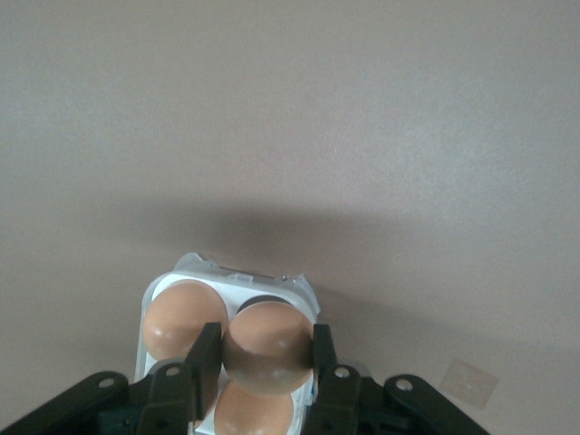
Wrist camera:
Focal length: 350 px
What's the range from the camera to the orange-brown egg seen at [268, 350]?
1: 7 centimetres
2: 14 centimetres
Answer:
2: 14 centimetres
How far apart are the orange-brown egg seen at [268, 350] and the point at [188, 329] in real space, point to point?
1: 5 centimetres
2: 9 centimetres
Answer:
1: 5 centimetres
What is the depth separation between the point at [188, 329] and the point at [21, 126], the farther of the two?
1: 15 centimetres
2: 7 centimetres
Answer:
2: 7 centimetres
